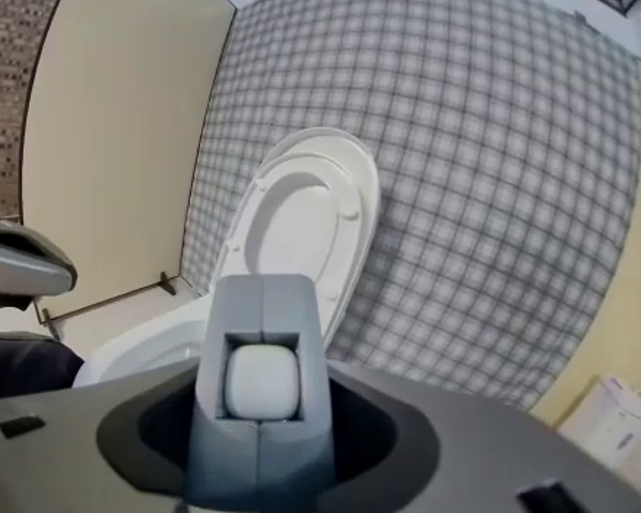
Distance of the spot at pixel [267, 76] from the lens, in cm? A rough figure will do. ~77 centimeters
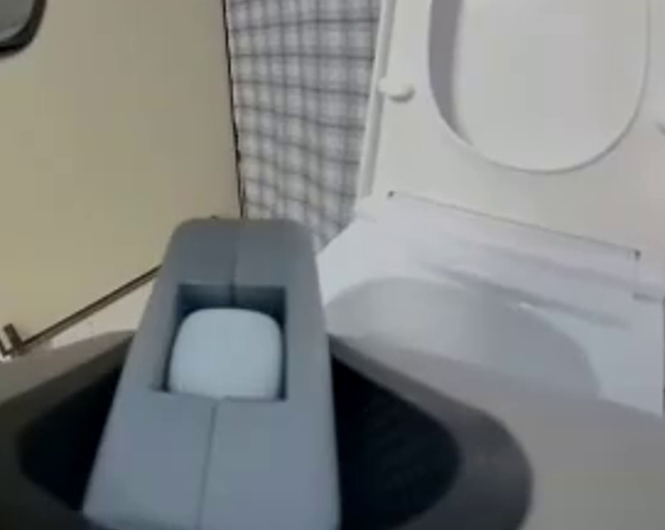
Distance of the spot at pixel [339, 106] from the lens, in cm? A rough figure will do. ~81 centimeters
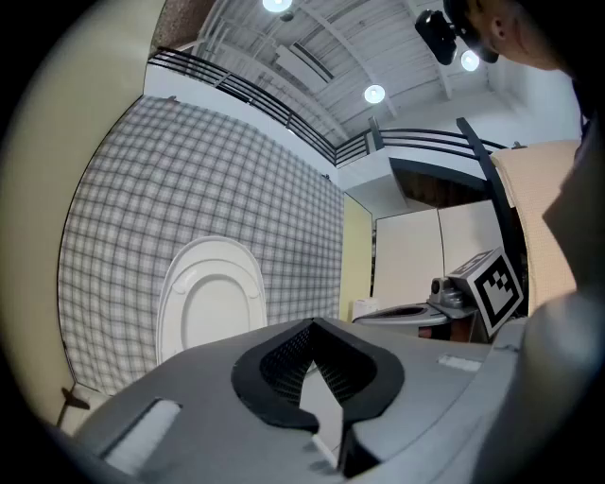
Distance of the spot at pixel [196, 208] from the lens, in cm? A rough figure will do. ~54 centimeters
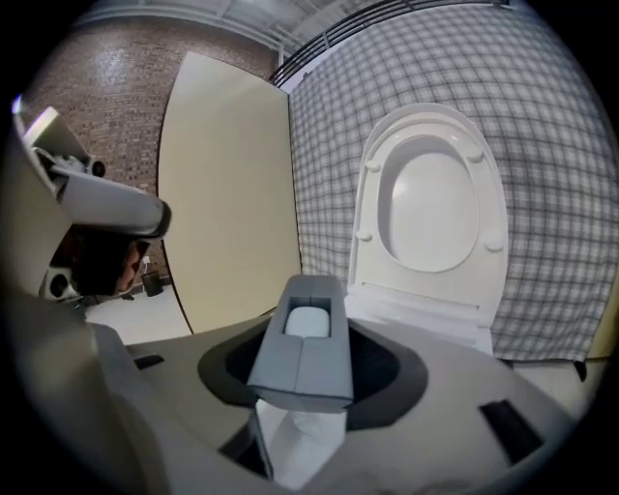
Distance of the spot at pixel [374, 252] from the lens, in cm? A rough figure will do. ~36 centimeters
